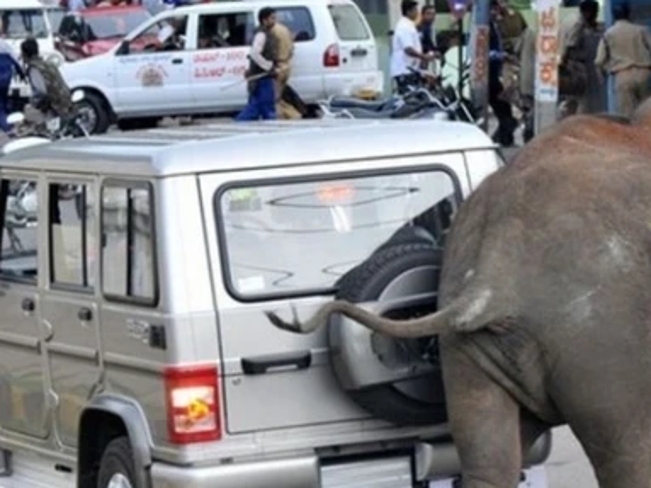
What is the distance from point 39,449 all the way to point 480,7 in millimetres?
18846

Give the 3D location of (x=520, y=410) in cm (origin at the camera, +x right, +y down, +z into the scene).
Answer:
(62, 53, 710)

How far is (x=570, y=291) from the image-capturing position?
690 centimetres

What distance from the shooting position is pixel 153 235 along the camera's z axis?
24.7ft

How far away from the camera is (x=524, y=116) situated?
26646 mm

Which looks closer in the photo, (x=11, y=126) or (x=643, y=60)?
(x=643, y=60)

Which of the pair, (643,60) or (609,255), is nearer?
(609,255)

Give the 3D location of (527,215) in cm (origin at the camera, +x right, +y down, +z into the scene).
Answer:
(63, -9, 700)

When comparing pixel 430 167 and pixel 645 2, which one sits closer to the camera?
pixel 430 167

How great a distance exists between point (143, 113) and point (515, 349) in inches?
959

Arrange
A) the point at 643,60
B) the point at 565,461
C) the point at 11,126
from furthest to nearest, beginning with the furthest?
1. the point at 11,126
2. the point at 643,60
3. the point at 565,461

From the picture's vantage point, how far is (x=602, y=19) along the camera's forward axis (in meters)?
27.3

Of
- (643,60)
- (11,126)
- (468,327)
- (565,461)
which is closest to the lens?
(468,327)

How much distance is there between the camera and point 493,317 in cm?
690

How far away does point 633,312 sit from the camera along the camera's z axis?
22.8 ft

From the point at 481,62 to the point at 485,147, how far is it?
18.6 m

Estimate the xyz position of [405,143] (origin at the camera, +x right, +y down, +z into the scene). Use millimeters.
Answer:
(280, -351, 7850)

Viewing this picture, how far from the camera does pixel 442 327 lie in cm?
694

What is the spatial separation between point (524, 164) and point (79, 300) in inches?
71.5

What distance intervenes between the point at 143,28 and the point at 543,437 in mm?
23757

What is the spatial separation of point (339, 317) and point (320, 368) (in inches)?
8.8

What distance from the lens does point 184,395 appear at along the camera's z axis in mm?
7327

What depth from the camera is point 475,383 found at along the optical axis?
7003 millimetres
